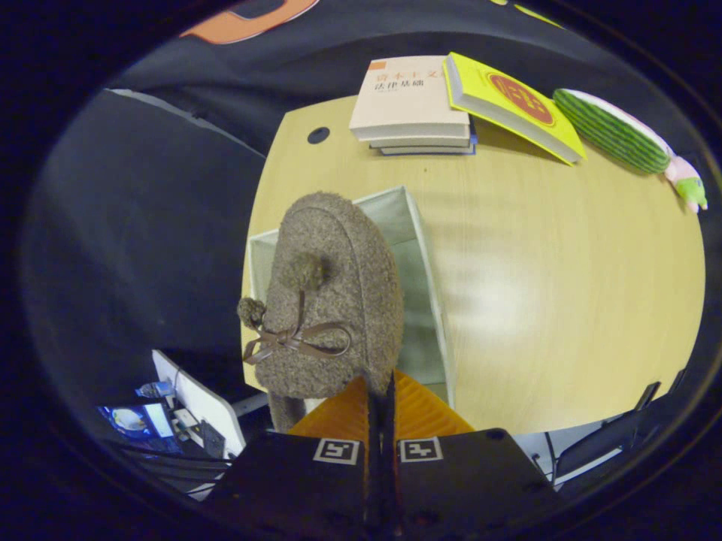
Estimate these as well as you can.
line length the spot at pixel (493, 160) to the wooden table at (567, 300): 11.6in.
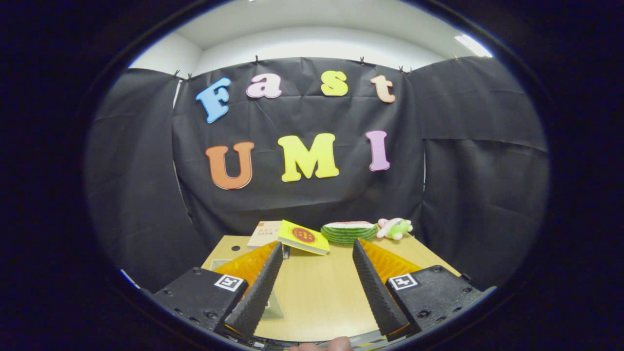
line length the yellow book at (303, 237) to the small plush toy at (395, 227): 19.1in.
